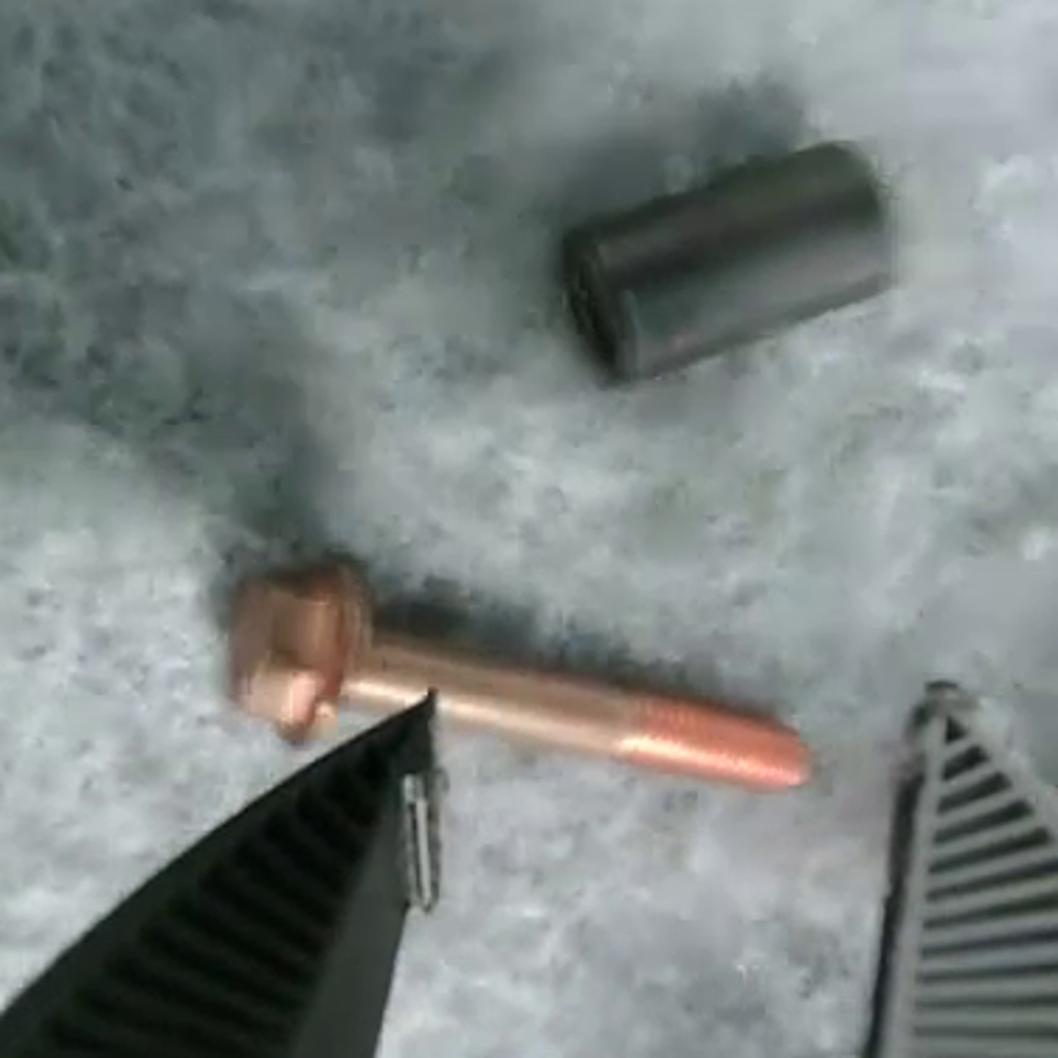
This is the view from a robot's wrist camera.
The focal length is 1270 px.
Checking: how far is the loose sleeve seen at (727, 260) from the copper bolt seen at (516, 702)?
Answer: 5.4 cm
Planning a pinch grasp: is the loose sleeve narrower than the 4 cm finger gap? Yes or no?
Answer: yes
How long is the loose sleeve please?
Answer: 3.6 cm
